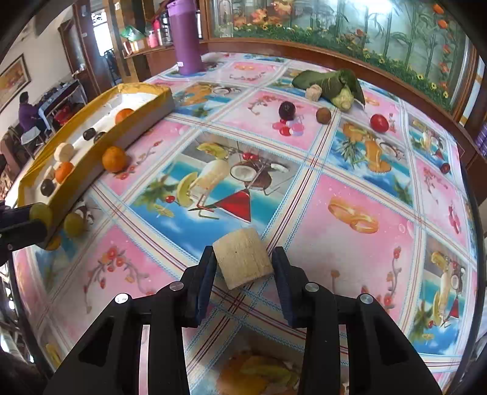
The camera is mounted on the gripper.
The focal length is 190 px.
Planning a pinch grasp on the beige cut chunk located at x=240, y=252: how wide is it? 0.028 meters.
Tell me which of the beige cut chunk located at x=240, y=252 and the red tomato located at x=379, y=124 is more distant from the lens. The red tomato.
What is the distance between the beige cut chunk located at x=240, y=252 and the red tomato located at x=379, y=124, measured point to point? 0.279 meters.
